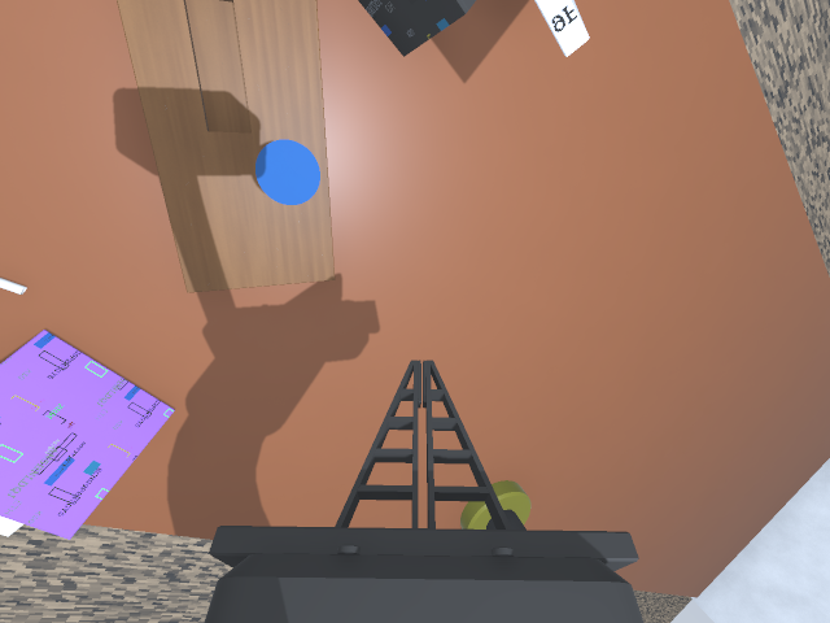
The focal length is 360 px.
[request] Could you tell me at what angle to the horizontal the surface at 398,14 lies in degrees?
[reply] 90 degrees
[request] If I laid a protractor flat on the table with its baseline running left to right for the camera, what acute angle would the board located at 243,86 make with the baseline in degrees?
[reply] 88 degrees
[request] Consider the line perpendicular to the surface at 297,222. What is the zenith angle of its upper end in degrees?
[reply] 0 degrees
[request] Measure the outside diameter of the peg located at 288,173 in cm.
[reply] 3.2 cm
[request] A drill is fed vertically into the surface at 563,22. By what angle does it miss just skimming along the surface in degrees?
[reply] 50 degrees
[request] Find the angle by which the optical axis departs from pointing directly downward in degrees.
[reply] 31 degrees
